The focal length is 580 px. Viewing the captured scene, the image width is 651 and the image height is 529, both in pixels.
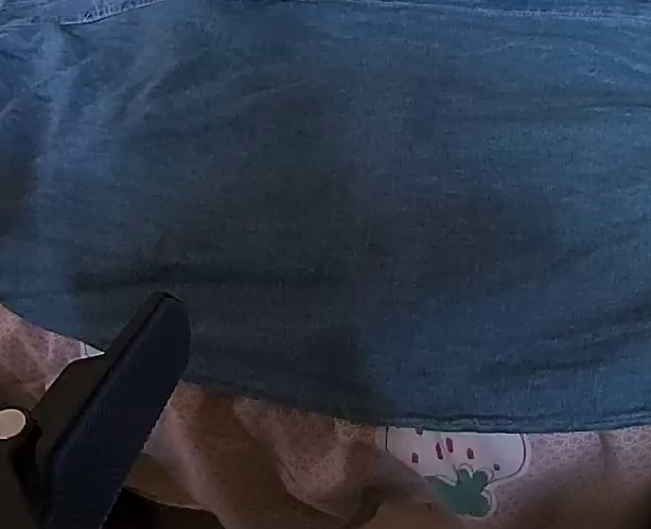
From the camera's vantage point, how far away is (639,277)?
6.99 inches

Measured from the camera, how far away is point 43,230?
22.8 cm

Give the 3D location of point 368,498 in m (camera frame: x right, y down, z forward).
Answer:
(0.014, 0.095, 0.220)

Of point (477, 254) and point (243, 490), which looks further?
point (243, 490)

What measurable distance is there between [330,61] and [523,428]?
0.558ft

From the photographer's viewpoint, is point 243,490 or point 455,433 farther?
point 243,490

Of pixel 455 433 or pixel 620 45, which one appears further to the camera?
pixel 620 45

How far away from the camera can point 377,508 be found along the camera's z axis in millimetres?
245

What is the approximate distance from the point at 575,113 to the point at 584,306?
83 mm

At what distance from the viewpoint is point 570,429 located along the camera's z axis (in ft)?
0.56

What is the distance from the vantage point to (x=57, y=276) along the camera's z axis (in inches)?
8.64

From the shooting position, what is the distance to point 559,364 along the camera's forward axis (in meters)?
0.18

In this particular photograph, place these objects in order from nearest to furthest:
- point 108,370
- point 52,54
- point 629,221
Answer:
point 108,370 < point 629,221 < point 52,54

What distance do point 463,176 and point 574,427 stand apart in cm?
9.8

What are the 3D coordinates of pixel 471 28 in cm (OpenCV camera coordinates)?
(6.7, -10.9, 24.7)

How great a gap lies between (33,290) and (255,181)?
0.347 feet

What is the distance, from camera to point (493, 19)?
0.25 meters

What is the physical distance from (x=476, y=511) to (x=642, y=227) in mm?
124

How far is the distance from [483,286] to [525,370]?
0.03 metres

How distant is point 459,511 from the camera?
0.21 m

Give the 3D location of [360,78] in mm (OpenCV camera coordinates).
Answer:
(14, -79, 238)

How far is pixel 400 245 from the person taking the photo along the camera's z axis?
0.20 metres

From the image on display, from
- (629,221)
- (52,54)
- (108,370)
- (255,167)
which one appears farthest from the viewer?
(52,54)
